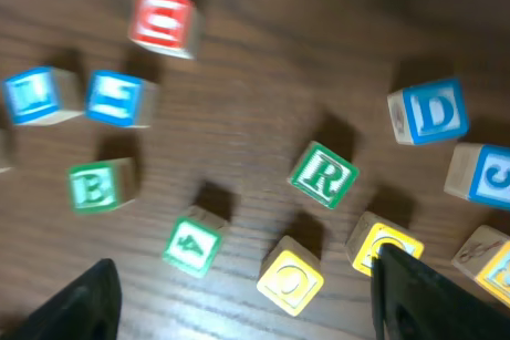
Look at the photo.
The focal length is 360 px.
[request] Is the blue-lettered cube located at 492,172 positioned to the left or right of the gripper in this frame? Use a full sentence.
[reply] Horizontally, the blue-lettered cube located at 492,172 is offset from the gripper to the right.
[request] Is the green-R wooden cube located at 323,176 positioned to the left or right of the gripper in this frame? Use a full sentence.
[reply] Horizontally, the green-R wooden cube located at 323,176 is offset from the gripper to the right.
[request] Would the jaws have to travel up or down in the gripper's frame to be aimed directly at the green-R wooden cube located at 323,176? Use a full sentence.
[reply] For pointing at the green-R wooden cube located at 323,176, the required vertical shift in the tool frame is down.
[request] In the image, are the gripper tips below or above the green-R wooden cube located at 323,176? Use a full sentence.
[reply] In the image, the gripper tips are below the green-R wooden cube located at 323,176.
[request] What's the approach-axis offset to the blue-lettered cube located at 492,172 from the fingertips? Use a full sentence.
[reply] The axial distance from the jaws to the blue-lettered cube located at 492,172 is 98 mm.
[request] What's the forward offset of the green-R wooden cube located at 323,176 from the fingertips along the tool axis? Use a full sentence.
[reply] The approach depth from the fingertips to the green-R wooden cube located at 323,176 is about 108 mm.
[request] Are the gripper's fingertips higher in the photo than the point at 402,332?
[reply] Yes.
